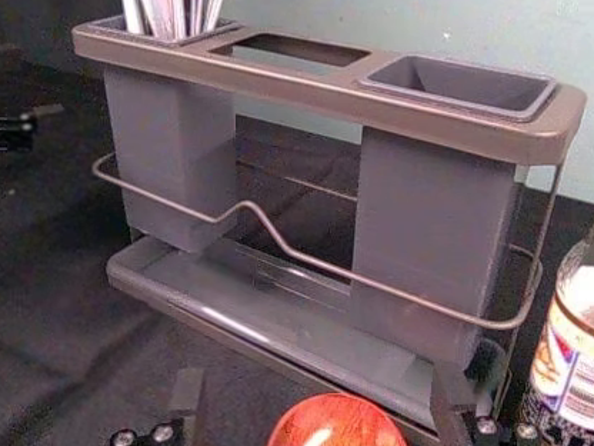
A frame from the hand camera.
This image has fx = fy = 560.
* **pixel (2, 199) camera depth:** 430 mm.
* **pixel (387, 150) depth from viewpoint:** 216 mm.
* **pixel (220, 107) distance from viewpoint:** 289 mm.
